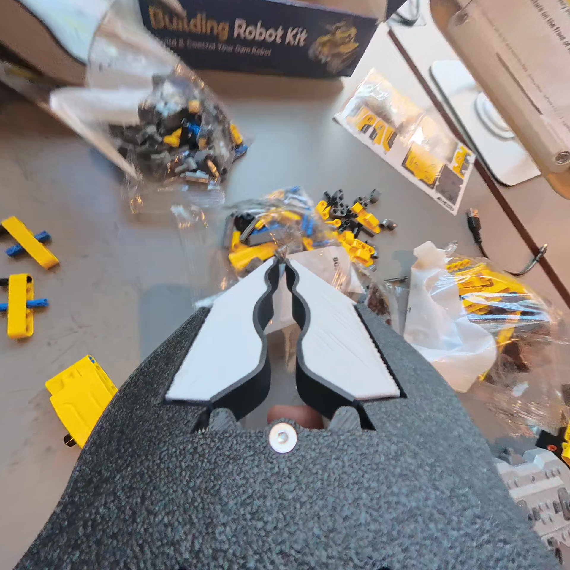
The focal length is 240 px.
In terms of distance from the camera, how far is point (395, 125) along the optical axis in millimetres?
307

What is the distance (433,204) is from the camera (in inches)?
11.44

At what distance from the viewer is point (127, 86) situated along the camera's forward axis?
15.3cm

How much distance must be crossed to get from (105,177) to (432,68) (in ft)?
1.547

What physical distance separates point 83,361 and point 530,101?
47.7 centimetres

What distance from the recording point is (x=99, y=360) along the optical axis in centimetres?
15.5

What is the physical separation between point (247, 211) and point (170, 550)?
0.191m

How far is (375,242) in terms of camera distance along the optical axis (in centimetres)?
24.9

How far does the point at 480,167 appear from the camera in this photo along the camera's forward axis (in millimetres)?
341

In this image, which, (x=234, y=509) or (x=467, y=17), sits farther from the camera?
(x=467, y=17)

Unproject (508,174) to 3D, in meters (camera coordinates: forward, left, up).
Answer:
(0.350, -0.327, 0.162)

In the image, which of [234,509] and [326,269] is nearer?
[234,509]

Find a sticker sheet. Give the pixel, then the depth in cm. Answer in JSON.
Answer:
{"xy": [407, 142], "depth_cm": 30.6}

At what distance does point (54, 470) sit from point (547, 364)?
0.340 meters

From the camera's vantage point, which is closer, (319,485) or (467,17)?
(319,485)

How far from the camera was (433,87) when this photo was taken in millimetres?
356

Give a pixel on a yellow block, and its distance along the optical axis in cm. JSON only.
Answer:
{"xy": [77, 397], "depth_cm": 13.8}

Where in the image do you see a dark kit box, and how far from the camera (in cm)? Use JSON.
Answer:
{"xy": [256, 33], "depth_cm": 22.2}

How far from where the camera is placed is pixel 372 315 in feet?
0.302

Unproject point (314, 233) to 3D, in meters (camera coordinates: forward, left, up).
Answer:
(0.194, -0.024, 0.042)
